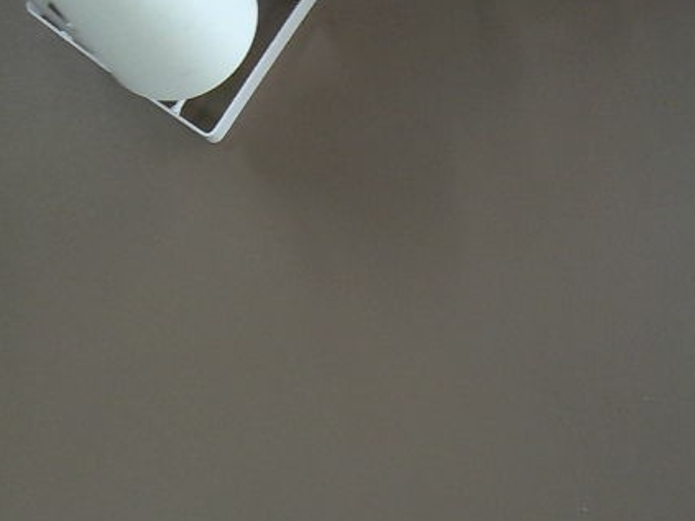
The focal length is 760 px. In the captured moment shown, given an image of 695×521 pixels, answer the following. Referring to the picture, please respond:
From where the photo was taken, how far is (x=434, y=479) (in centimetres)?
37.9

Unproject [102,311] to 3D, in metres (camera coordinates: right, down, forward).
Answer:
(-0.130, 0.027, 0.405)

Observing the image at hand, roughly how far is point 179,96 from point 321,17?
0.116 m

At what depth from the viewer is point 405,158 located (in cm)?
39.5

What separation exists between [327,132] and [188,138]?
2.93 inches

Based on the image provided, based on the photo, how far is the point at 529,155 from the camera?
1.276 ft

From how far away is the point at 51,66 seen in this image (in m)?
0.420

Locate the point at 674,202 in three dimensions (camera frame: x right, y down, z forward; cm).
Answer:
(16.0, -2.8, 37.9)

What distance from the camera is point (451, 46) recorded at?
1.306ft

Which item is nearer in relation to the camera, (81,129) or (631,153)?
(631,153)

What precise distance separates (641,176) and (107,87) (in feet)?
0.918

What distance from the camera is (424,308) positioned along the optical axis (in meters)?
0.387

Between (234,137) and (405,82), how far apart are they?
3.65 inches

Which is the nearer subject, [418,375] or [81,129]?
[418,375]

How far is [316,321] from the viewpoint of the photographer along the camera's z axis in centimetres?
39.3

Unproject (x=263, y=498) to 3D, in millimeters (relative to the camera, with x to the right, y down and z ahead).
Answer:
(-43, 123, 387)

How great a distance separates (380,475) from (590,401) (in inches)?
4.36

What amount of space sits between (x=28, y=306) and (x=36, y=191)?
0.062 m

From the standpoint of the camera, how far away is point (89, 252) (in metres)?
0.409

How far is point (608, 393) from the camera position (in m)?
0.374
